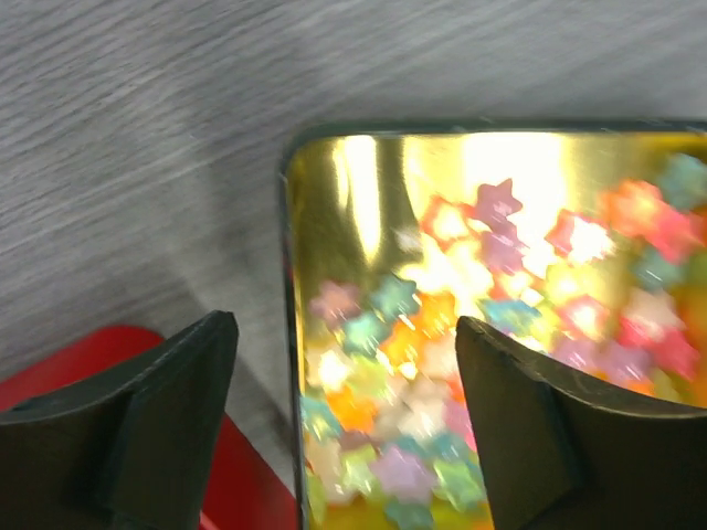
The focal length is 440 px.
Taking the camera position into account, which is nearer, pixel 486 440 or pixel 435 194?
pixel 486 440

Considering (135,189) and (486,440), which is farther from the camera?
(135,189)

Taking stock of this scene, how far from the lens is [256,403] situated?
0.644ft

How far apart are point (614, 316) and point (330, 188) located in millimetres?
138

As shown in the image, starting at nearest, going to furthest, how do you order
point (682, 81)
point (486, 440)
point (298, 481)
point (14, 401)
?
point (486, 440), point (14, 401), point (682, 81), point (298, 481)

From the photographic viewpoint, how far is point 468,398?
13.3 cm

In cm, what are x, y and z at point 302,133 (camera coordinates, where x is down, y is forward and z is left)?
(-4.9, 15.8, 1.9)

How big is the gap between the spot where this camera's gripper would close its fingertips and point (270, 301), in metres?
0.044

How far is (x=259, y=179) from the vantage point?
16.2 cm

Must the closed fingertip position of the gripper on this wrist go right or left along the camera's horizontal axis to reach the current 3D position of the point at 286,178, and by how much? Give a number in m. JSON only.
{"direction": "left", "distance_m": 0.022}

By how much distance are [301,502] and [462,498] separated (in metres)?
0.075

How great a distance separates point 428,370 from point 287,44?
0.138 meters

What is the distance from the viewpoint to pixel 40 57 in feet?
0.462

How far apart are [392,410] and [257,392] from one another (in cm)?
6.1

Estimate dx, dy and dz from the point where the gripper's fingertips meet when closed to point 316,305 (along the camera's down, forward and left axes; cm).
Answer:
(-0.3, 2.7, 1.2)

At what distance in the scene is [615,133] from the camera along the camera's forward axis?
17.0 centimetres

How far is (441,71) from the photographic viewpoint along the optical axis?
156 millimetres

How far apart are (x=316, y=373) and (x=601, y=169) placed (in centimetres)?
14.2

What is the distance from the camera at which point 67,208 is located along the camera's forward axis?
0.518ft

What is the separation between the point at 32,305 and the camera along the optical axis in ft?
0.554

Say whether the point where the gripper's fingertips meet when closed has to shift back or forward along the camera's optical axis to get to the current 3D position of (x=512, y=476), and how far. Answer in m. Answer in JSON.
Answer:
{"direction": "back", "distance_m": 0.052}

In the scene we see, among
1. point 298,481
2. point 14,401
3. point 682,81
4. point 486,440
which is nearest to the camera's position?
point 486,440

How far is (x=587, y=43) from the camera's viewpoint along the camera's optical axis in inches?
6.25

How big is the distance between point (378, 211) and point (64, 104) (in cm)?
11.5

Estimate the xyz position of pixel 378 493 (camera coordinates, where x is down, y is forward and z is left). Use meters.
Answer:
(0.102, 0.194, -0.011)

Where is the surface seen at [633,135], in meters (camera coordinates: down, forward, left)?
(-0.053, 0.171, -0.111)
